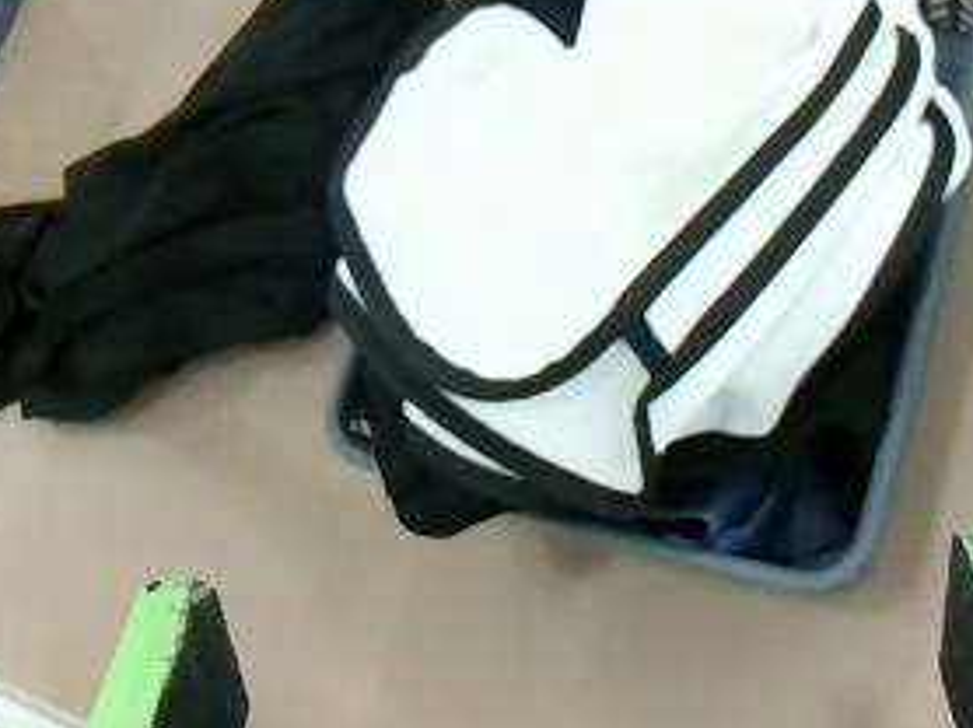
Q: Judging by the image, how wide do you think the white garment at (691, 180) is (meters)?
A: 0.147 meters
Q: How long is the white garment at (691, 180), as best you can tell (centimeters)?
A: 22.3 centimeters
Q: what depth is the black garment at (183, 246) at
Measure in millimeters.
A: 633 millimeters
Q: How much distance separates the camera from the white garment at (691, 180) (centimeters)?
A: 39.8 centimeters
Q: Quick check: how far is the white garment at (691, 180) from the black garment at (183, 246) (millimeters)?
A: 346 millimeters
